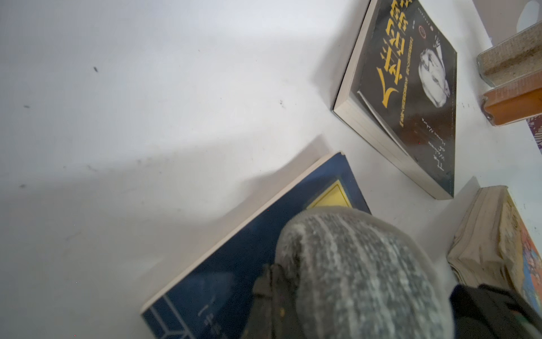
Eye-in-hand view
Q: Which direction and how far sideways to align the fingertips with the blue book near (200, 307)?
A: Left: 3.1 cm.
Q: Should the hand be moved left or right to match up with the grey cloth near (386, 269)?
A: Right.
